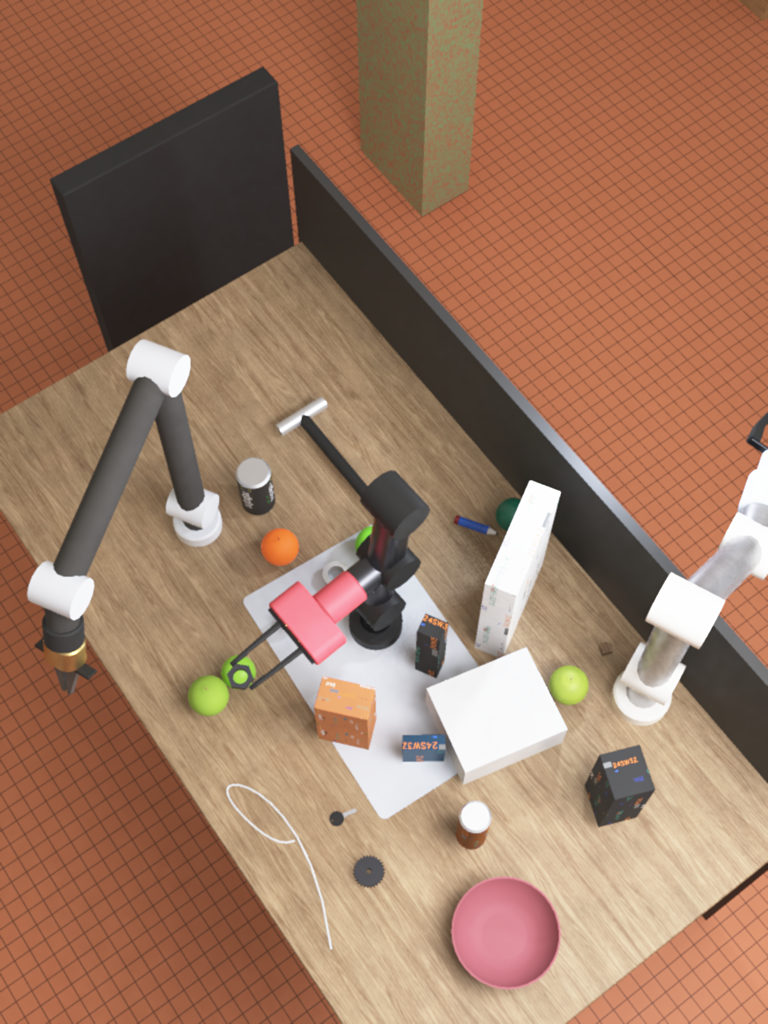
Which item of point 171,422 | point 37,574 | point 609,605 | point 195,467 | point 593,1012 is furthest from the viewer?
point 593,1012

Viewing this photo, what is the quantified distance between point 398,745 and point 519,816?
24.5cm

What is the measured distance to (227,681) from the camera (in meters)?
2.42

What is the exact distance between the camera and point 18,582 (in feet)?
11.46

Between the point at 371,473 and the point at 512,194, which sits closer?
the point at 371,473

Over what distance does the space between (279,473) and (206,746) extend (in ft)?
1.84

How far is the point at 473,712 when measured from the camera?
2.35m

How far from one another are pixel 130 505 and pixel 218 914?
3.519ft

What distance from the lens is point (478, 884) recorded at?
2253 millimetres

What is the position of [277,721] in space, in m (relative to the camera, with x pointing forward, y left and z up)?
(2.429, 0.191, -0.377)

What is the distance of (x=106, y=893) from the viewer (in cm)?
314.4

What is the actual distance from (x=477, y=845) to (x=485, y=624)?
1.238 ft

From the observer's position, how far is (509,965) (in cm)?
223.6

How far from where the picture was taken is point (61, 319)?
151.75 inches

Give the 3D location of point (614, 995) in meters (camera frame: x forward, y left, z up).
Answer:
(3.040, -0.519, -1.088)

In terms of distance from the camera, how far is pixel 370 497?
2100mm

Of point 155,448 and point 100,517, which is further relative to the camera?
point 155,448

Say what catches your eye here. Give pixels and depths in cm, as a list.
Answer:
- hammer (321, 440): 265.6 cm
- can (255, 486): 250.4 cm
